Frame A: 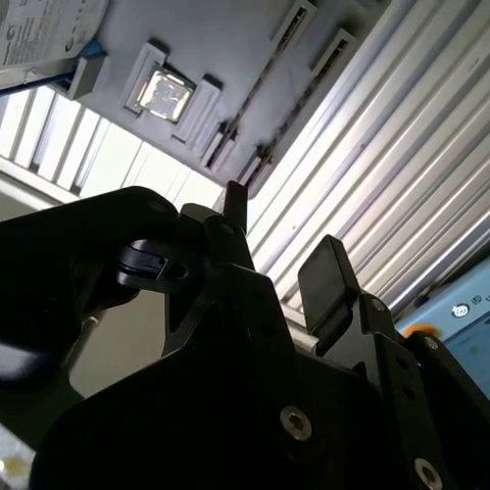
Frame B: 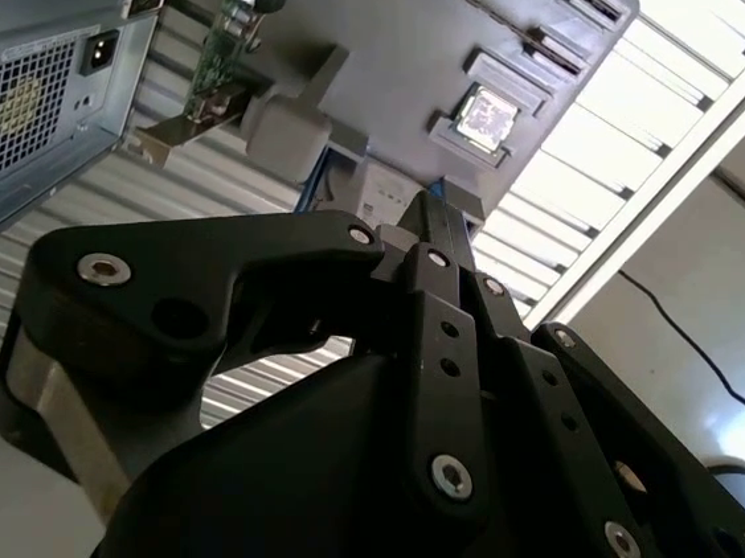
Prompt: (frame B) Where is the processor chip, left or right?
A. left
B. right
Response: B

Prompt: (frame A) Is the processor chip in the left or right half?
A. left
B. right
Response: A

